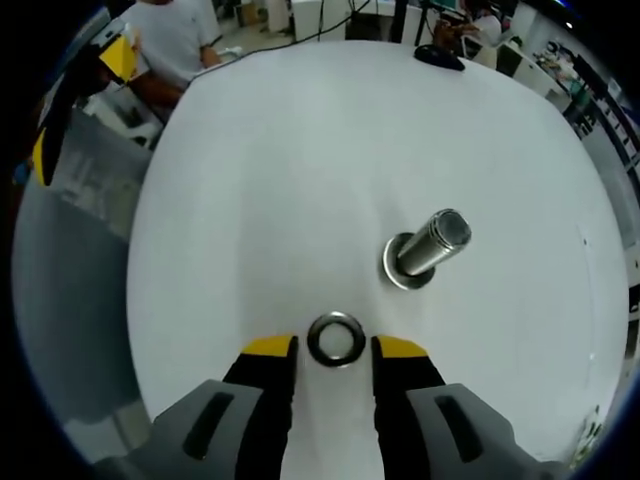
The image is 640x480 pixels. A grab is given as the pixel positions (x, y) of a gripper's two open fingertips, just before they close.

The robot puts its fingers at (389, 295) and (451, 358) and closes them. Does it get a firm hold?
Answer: No

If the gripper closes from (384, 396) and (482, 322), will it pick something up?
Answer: No

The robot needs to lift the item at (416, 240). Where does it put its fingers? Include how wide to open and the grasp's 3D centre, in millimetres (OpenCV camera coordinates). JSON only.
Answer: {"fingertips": [[400, 220], [445, 283]], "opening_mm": 41, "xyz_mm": [48, 3, 100]}

